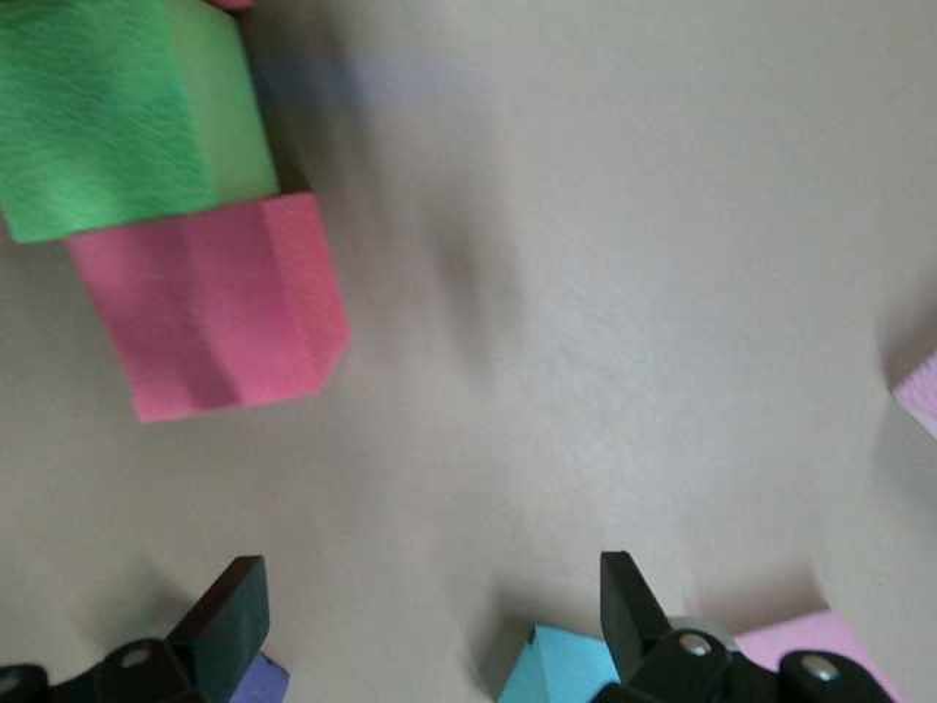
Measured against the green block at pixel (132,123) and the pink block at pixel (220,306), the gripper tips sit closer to the pink block.
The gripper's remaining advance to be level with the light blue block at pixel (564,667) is 0.086 m.
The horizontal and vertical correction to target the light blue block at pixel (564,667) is 0.054 m to the right and 0.096 m down.
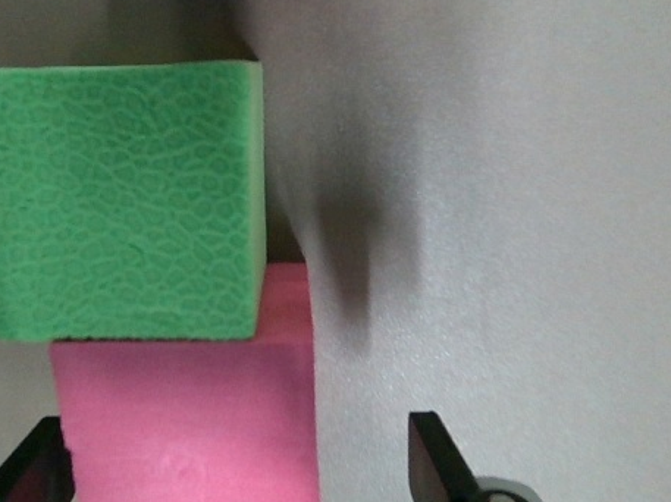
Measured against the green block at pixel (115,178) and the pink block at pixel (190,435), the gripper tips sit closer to the pink block.
